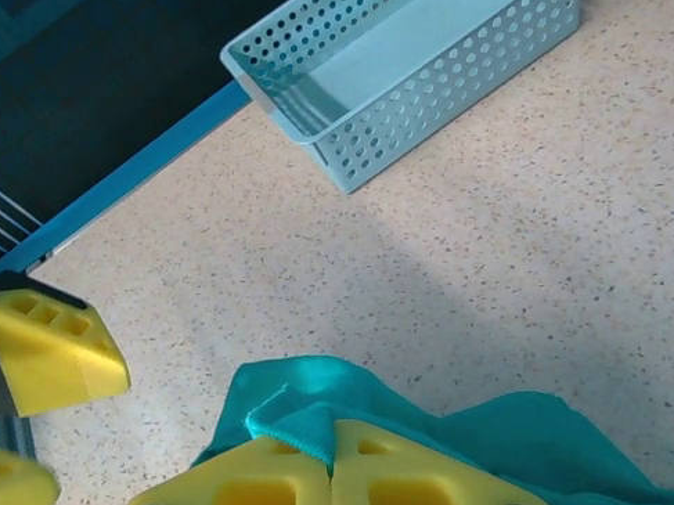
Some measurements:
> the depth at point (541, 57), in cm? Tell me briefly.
In this image, the depth of point (541, 57) is roughly 50 cm.
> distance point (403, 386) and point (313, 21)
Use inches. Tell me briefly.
A string stretched from point (403, 386) to point (313, 21) would measure 16 in.
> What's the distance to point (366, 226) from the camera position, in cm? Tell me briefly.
The z-distance from the camera to point (366, 226) is 47 cm.
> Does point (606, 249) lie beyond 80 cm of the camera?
no
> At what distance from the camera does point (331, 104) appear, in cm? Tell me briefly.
The z-distance from the camera to point (331, 104) is 57 cm.
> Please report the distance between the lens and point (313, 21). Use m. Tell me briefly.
Point (313, 21) has a depth from the camera of 0.58 m.
